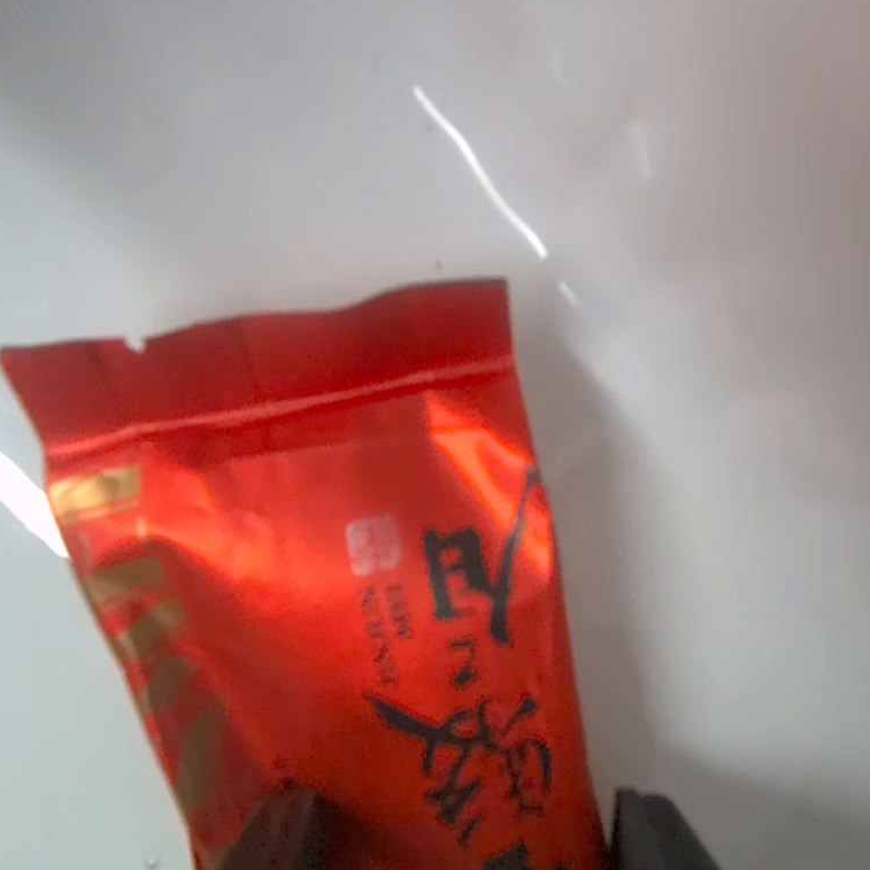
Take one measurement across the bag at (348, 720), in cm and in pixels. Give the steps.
Actual size ≈ 4.8 cm
Endpoints: (157, 752), (574, 684)
Size in pixels = sqrt((574 - 157)^2 + (752 - 684)^2) = 423 px
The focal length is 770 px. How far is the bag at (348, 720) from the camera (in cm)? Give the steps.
Depth = focal length * actual size / size in pixels = 770 * 4.8 / 423 = 8.7 cm
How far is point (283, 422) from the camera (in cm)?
9.2
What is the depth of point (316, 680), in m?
0.09
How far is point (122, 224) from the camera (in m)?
0.10
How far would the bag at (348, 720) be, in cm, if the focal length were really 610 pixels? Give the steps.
Depth = focal length * actual size / size in pixels = 610 * 4.8 / 423 = 6.9 cm
